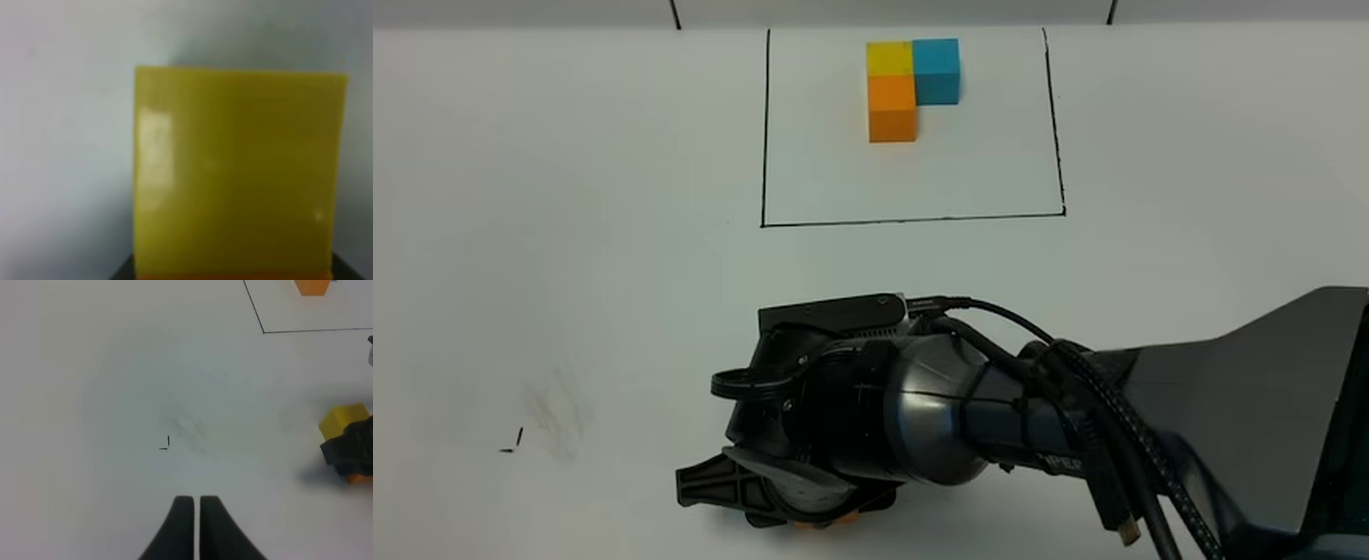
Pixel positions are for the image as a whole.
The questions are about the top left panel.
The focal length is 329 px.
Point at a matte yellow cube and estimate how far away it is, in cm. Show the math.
Location: (240, 173)
Endpoints: (238, 273), (241, 71)
Apparent size = √((241 - 238)² + (273 - 71)²) = 202 px
Real size ≈ 4.7 cm
Depth = focal length · real size / apparent size = 329 · 4.7 / 202 = 7.7 cm
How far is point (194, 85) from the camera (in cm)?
7.2
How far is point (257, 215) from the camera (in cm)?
7.7
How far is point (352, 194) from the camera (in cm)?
11.6
